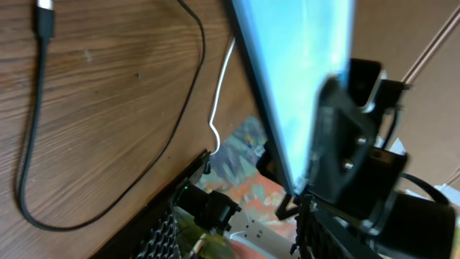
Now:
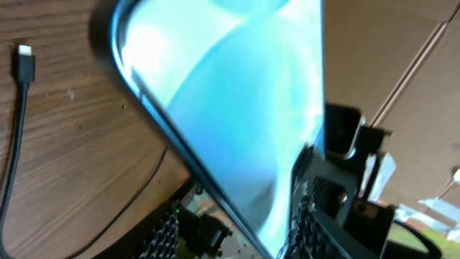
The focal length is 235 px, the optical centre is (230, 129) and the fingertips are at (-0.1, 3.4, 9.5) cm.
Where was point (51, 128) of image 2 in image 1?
[69, 90]
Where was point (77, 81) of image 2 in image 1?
[93, 43]
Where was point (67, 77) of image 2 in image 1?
[84, 37]
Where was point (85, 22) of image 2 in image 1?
out of view
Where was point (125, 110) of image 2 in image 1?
[139, 79]
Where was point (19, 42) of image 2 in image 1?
out of view
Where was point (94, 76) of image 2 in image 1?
[110, 39]
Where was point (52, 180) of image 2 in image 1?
[70, 144]
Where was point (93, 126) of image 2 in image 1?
[108, 93]
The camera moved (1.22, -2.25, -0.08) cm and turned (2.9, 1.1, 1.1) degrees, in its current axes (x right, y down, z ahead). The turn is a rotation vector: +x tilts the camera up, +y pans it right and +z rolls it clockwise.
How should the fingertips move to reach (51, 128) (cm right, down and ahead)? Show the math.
In image 1: (69, 90)
Lens distortion: small
Without the rotation = (69, 90) rotated by (-2.9, -1.1, -1.1) degrees = (63, 105)
Parallax in y = 105 - 128 = -23 px
Pixels from centre = 105 - 129 = -24 px
Depth = (focal length * move down - pixels from centre * move ahead) / parallax = (235 * (-2.25) - (-24) * (-0.08)) / (-23) = (-528.75 - 1.92) / (-23) = -530.67 / (-23) = 23.1 cm
Right of the camera: about -17.9 cm
Down from the camera: about -0.2 cm
Offset = (right, down, depth) - fingertips = (-17.9, -0.2, 23.1) - (-0.1, 3.4, 9.5) = (-17.8, -3.6, 13.6) cm
Is that point where the fingertips would close? no
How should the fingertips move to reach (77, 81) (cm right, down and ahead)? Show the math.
In image 1: (93, 43)
Lens distortion: small
Without the rotation = (93, 43) rotated by (-2.9, -1.1, -1.1) degrees = (88, 58)
Parallax in y = 58 - 81 = -23 px
Pixels from centre = 58 - 129 = -71 px
Depth = (focal length * move down - pixels from centre * move ahead) / parallax = (235 * (-2.25) - (-71) * (-0.08)) / (-23) = (-528.75 - 5.68) / (-23) = -534.43 / (-23) = 23.2 cm
Right of the camera: about -15.3 cm
Down from the camera: about -4.9 cm
Offset = (right, down, depth) - fingertips = (-15.3, -4.9, 23.2) - (-0.1, 3.4, 9.5) = (-15.2, -8.3, 13.7) cm
Is that point where the fingertips would close? no
